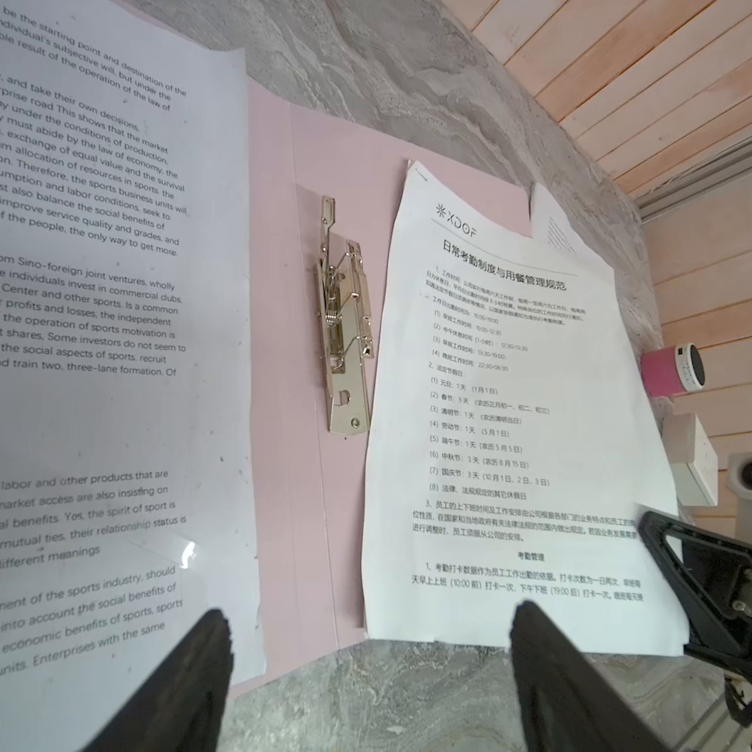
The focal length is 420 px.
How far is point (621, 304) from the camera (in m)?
0.60
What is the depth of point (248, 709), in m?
0.19
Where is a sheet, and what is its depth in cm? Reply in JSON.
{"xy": [517, 468], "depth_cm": 31.5}
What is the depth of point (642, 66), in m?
0.55
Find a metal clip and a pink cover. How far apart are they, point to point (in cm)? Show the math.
Metal clip: pixel (346, 330), depth ≈ 24.9 cm
Pink cover: pixel (313, 155), depth ≈ 27.6 cm
Difference across the image ≈ 11.3 cm
Depth difference = 27.6 - 24.9 = 2.7 cm
Distance = sqrt(difference across the image^2 + depth difference^2) = sqrt(11.3^2 + 2.7^2) = 11.6 cm
